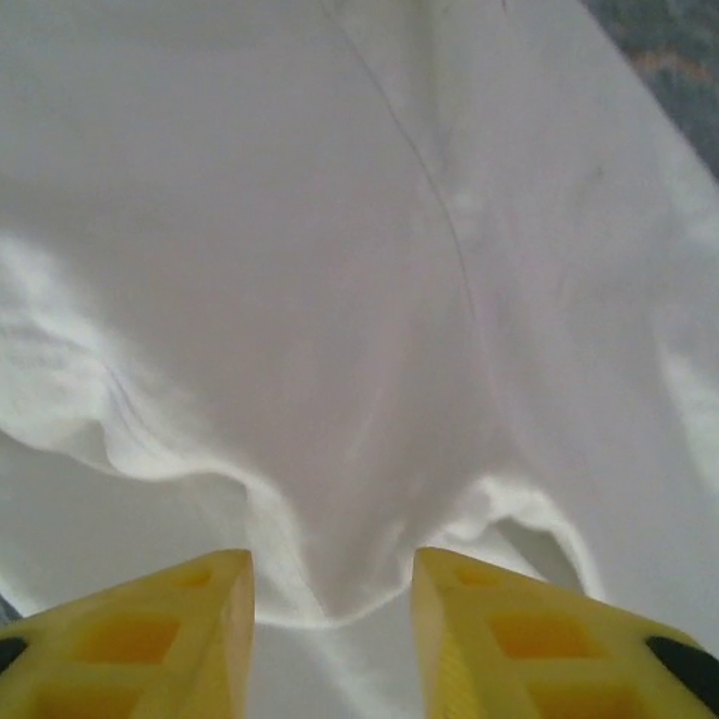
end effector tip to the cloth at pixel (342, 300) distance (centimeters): 10
